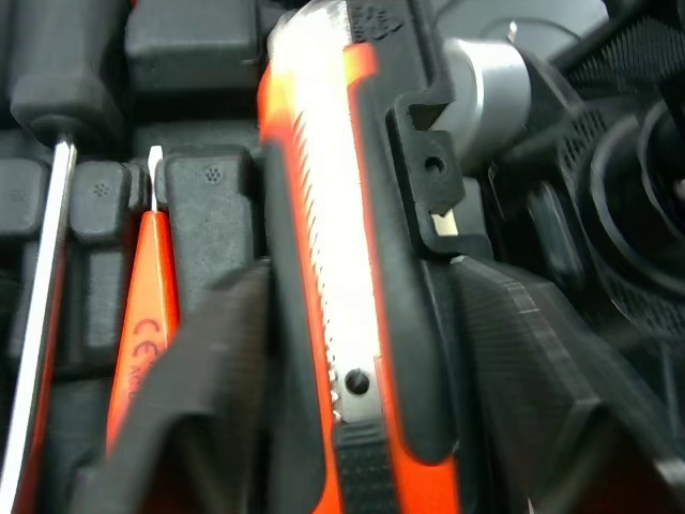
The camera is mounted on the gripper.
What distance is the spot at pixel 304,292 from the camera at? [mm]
97 millimetres.
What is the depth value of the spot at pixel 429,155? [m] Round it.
0.11 metres.
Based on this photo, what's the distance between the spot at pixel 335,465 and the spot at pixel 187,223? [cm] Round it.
6 centimetres.
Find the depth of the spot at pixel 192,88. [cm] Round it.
12 centimetres.
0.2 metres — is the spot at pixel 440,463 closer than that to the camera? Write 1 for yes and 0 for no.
1
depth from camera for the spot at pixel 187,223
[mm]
100 millimetres.
